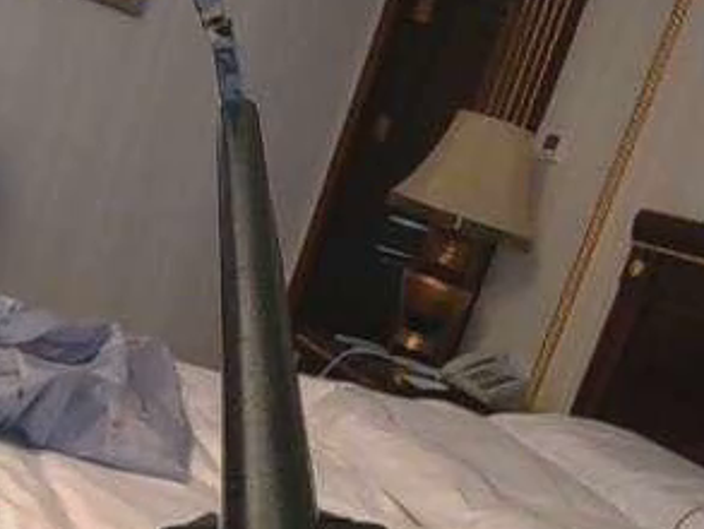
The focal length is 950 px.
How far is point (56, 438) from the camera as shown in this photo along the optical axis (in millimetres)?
1098

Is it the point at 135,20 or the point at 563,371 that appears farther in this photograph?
the point at 135,20

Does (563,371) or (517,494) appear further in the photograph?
(563,371)

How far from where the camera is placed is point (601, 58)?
288.8 cm

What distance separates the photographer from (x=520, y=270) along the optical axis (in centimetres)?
293.6

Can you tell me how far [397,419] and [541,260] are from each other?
1.28m

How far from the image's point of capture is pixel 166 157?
370.9cm

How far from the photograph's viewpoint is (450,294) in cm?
281.8

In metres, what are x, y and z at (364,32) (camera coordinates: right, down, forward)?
(0.037, -0.950, 4.016)

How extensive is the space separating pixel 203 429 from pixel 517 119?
195.3cm

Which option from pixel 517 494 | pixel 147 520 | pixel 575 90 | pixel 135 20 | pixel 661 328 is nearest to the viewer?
pixel 147 520

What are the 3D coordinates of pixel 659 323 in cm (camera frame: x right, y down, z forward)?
(73.4, 14.8, 241.1)

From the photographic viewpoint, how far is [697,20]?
2639 mm

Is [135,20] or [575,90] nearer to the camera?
[575,90]

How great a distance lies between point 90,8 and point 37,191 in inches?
27.55

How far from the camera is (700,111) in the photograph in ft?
8.36

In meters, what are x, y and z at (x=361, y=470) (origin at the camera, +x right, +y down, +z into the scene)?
(0.013, 0.323, 1.484)

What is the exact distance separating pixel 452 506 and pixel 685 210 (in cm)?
143.6

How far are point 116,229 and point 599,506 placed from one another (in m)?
2.52

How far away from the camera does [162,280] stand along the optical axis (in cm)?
381.0

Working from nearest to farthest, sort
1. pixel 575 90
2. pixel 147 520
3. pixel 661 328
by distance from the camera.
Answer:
1. pixel 147 520
2. pixel 661 328
3. pixel 575 90

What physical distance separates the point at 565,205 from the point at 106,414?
77.17 inches

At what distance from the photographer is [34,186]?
347.3cm
